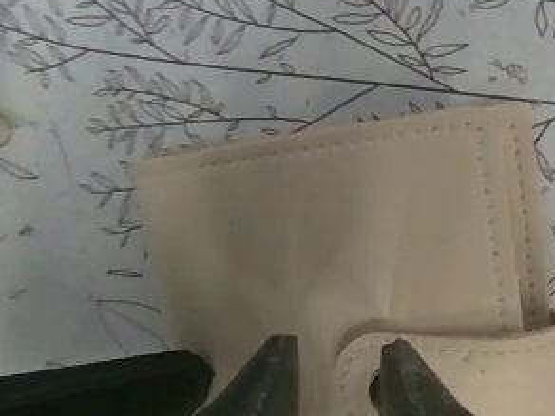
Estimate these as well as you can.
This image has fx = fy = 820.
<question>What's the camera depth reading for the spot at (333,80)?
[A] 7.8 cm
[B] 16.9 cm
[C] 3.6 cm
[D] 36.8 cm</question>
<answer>B</answer>
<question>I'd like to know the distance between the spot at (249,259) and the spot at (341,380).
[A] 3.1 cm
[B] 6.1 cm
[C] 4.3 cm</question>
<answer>A</answer>
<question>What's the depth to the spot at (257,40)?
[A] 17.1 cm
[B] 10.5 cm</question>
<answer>A</answer>
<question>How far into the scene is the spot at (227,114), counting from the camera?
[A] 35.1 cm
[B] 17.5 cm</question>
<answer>B</answer>
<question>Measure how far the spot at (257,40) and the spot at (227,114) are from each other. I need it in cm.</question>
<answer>1.6 cm</answer>
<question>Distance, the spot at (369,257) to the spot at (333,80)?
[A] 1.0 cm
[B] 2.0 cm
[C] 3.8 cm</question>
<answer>C</answer>
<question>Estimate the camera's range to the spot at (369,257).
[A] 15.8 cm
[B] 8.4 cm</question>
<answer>A</answer>
